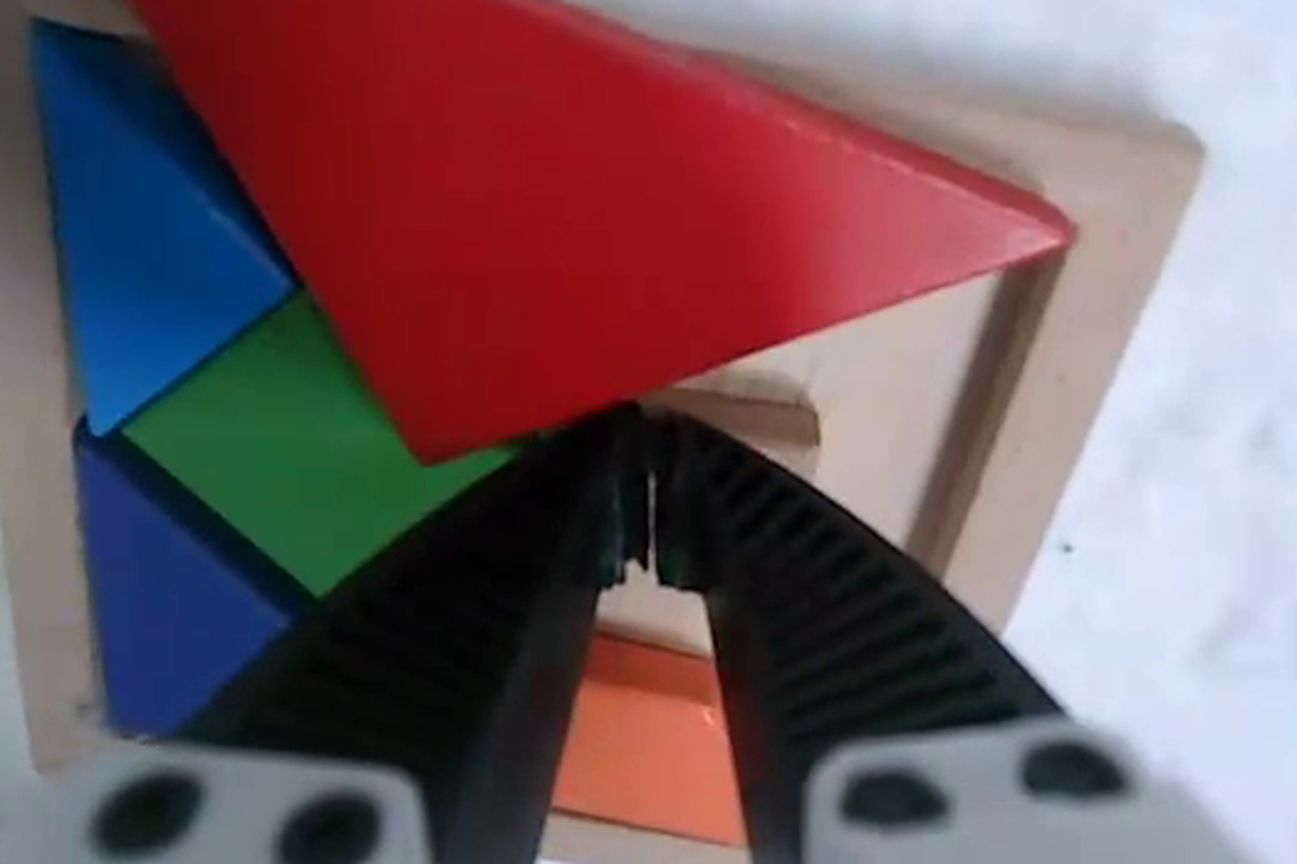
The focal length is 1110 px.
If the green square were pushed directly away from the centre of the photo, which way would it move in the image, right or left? left
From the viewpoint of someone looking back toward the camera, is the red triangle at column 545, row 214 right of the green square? no
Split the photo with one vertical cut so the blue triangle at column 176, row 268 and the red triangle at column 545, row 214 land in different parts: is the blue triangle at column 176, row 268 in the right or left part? left
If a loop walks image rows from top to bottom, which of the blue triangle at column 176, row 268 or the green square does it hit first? the blue triangle
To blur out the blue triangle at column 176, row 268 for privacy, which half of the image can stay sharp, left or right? right
